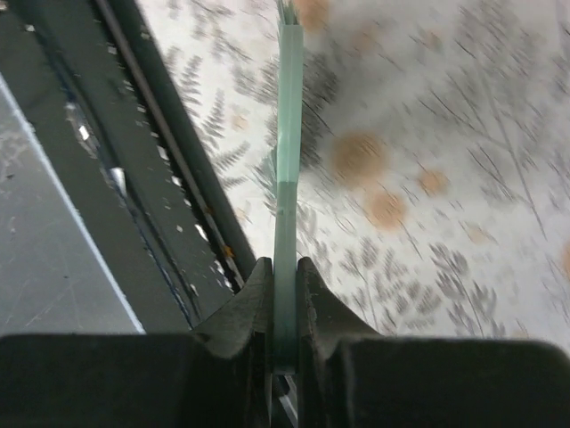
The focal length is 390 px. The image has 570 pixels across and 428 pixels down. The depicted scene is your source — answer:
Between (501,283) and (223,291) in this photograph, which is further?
(223,291)

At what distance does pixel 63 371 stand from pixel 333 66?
10.16 inches

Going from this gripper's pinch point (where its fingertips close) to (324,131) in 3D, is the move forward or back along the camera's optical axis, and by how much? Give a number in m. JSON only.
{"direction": "forward", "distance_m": 0.125}

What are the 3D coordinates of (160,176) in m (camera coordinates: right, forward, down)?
(-0.106, 0.329, -0.032)

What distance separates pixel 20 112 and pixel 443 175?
0.37 meters

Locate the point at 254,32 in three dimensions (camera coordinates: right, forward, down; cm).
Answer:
(-2.1, 26.8, -12.6)

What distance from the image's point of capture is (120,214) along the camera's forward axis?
1.154ft

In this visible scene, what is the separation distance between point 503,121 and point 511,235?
0.251 feet

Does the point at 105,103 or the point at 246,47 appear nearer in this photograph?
the point at 246,47

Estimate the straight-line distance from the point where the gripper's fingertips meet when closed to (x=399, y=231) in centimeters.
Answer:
15.6

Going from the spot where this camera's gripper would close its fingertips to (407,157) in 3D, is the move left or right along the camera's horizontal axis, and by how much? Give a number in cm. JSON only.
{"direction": "right", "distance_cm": 8.3}

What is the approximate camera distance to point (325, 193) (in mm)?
289

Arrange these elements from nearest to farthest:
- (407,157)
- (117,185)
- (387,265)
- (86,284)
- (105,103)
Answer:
(407,157) → (387,265) → (105,103) → (117,185) → (86,284)

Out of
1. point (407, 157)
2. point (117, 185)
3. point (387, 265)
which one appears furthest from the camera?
point (117, 185)

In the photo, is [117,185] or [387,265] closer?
[387,265]

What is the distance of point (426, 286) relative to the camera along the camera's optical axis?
11.32 inches

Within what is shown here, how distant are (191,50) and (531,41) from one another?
0.732 ft

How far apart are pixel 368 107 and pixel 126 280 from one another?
0.28 m

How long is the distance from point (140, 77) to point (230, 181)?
11.0cm

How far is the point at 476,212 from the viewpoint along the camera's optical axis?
0.851ft

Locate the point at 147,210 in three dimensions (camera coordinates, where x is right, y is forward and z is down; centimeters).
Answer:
(-12.3, 34.5, -0.3)

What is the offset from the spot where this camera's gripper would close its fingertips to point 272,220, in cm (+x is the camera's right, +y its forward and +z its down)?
(-1.0, 16.0, -1.5)

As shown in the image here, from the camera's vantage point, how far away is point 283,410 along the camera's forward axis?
0.37 meters

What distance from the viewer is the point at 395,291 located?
0.971 feet

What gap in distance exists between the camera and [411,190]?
26.9cm

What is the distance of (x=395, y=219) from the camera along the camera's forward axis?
0.28m

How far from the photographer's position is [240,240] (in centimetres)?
32.9
